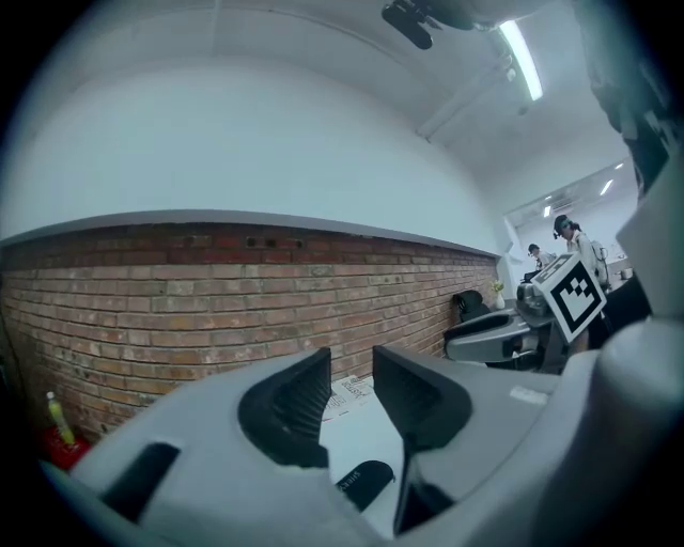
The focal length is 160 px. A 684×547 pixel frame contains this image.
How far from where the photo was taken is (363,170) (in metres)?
0.759

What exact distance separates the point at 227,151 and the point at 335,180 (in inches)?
18.03

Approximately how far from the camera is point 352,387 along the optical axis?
0.534 metres

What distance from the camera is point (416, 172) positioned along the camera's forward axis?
105.2 centimetres

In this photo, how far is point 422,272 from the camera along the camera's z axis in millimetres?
1021

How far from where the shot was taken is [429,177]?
1.147 metres

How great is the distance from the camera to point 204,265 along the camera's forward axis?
0.472 m

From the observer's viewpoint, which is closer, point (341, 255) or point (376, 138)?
point (341, 255)

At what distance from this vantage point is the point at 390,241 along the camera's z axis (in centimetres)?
93.1

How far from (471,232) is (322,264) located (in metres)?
1.561

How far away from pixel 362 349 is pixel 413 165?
1315mm

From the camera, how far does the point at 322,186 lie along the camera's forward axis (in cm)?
61.1

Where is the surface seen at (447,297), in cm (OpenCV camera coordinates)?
(77.4, 19.9, 111.9)

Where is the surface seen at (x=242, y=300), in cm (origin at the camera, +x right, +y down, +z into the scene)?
(-37.2, 10.4, 51.3)

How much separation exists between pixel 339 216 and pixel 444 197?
1.125 m

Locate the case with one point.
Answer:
[363, 484]

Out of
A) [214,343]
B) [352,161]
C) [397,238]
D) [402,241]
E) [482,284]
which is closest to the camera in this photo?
[214,343]

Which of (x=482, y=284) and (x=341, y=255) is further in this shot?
(x=482, y=284)
